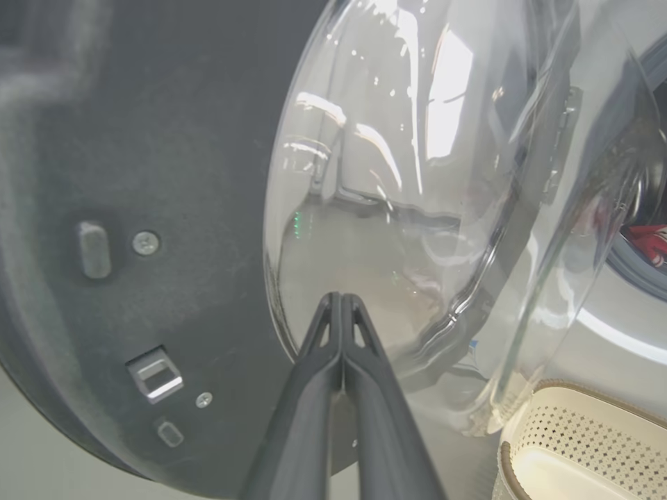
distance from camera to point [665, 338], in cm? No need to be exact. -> Around 41 centimetres.
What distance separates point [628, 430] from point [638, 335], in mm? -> Around 141 millimetres.
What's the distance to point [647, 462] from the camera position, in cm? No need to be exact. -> Around 42 centimetres.
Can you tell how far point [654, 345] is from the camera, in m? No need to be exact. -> Around 0.41 metres.
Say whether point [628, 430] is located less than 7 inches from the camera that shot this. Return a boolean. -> False
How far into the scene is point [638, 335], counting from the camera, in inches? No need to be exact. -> Around 17 inches.
